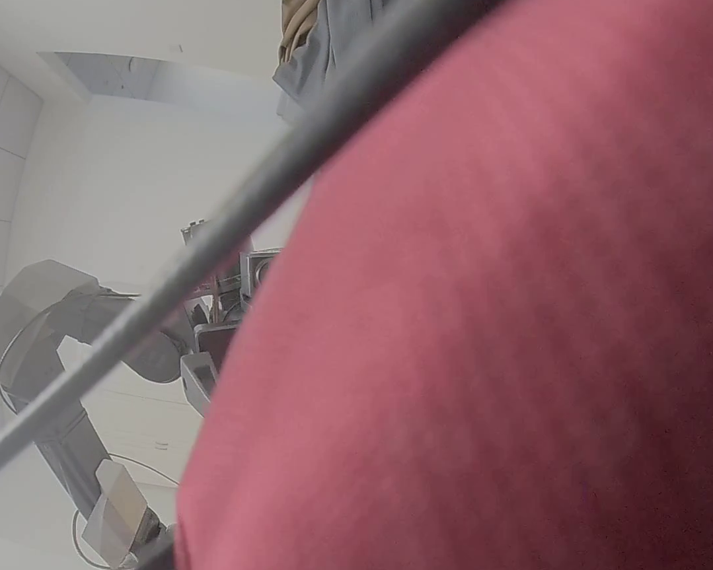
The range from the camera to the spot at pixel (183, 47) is 1695mm.
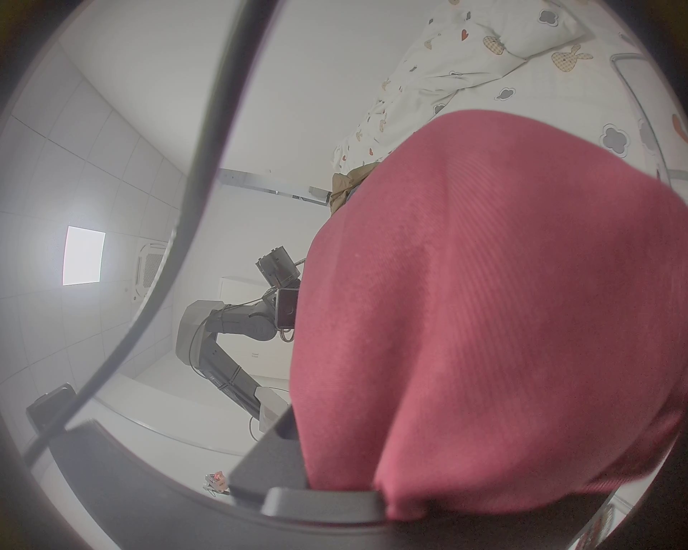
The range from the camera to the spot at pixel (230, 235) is 2947mm.
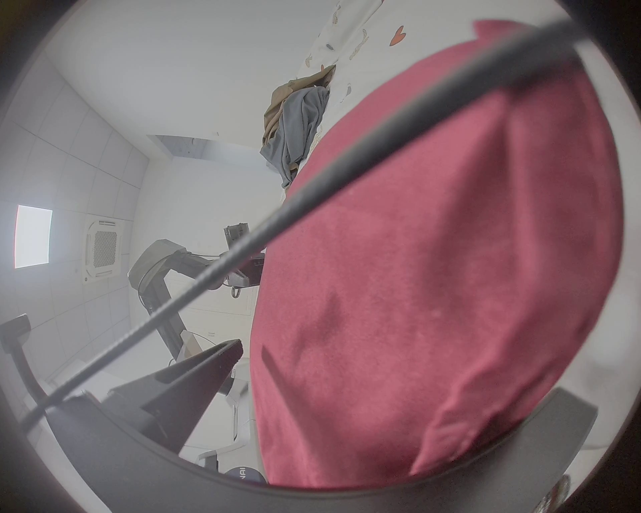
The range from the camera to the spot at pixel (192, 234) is 2412mm.
